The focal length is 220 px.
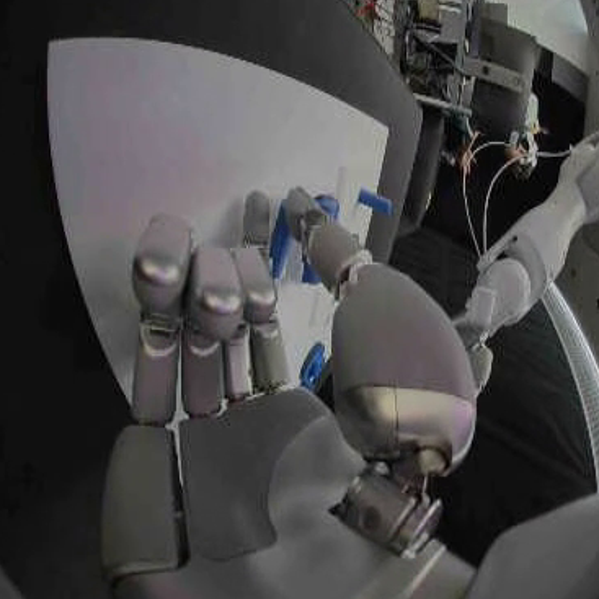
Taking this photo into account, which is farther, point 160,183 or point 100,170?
point 160,183

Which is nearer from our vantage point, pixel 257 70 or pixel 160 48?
pixel 160 48

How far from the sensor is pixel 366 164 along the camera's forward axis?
10.14 inches

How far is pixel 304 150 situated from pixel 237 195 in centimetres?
6.6

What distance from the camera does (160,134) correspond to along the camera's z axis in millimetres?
72

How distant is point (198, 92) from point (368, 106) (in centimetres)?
21.6

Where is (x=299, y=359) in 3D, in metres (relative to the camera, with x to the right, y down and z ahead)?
(0.000, 0.073, 0.327)

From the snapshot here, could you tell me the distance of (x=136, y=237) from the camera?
8.3 cm

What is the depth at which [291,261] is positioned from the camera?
0.653 feet

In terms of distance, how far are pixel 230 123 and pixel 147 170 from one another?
49 mm

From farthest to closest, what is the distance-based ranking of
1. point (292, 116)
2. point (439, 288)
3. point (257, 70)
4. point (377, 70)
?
point (439, 288)
point (377, 70)
point (292, 116)
point (257, 70)

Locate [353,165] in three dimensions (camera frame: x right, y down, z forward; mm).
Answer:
(64, -122, 226)

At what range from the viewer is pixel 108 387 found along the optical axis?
99 mm

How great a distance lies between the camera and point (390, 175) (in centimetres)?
39.0

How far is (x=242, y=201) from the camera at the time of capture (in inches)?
4.97

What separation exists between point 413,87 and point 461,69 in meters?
0.31

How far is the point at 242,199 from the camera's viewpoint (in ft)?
0.41

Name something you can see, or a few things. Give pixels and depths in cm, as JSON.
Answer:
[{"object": "slim blue peg", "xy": [283, 240], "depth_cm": 15.1}]
